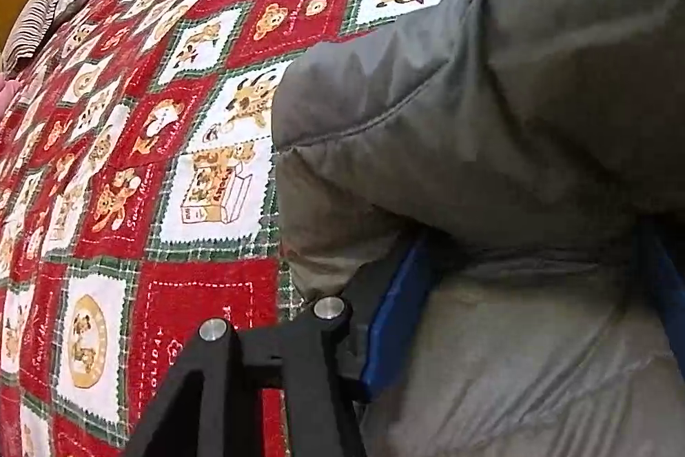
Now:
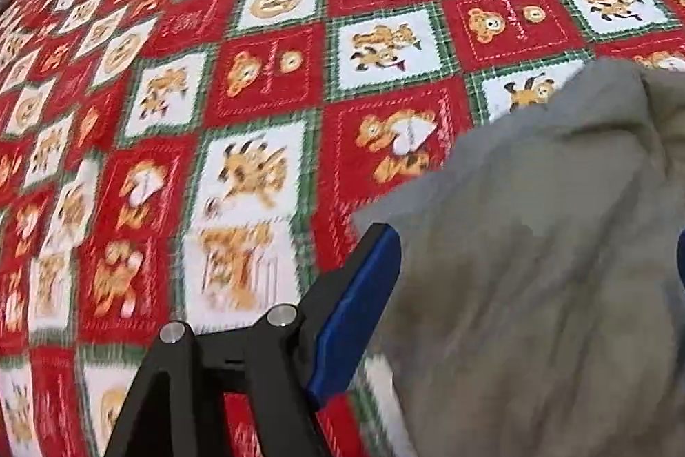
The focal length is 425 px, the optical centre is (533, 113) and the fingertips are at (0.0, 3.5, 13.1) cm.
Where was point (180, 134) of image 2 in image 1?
[204, 75]
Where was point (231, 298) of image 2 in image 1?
[203, 211]
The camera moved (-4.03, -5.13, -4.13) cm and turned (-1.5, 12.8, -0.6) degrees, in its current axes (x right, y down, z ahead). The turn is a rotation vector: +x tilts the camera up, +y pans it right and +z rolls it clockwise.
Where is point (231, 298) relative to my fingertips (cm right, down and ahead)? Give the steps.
In image 1: (203, 211)
Lens distortion: too large to triangulate
Depth by eye: about 16.1 cm
Right of the camera: about -15.5 cm
Down from the camera: about 9.5 cm
Offset = (right, down, depth) - fingertips = (-15.5, 9.5, 16.1) - (0.0, 3.5, 13.1) = (-15.5, 6.0, 3.0) cm
If I closed now, would that point be between the fingertips? no
